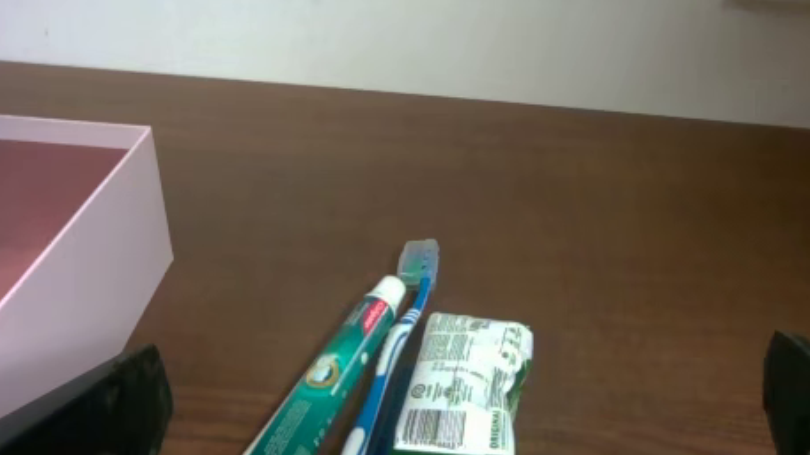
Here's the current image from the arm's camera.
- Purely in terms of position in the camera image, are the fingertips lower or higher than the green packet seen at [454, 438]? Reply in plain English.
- In the camera image, the fingertips appear higher than the green packet seen at [454, 438].
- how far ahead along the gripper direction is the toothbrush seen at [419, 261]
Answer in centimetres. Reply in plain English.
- The forward offset of the toothbrush seen at [419, 261] from the gripper's fingertips along the gripper's pointing direction is 23.2 centimetres.
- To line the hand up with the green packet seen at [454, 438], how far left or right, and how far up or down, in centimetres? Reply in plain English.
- You point straight at the green packet seen at [454, 438] after moving 0.4 centimetres right and 12.9 centimetres down.
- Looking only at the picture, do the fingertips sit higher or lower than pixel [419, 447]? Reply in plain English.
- The fingertips are higher in the picture.
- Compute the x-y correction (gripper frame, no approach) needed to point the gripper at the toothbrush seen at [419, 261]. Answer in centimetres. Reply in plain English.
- The alignment correction needed for the toothbrush seen at [419, 261] in gripper coordinates is 1.7 centimetres left and 13.5 centimetres down.
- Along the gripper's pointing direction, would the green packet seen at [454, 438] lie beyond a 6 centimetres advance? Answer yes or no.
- Yes.
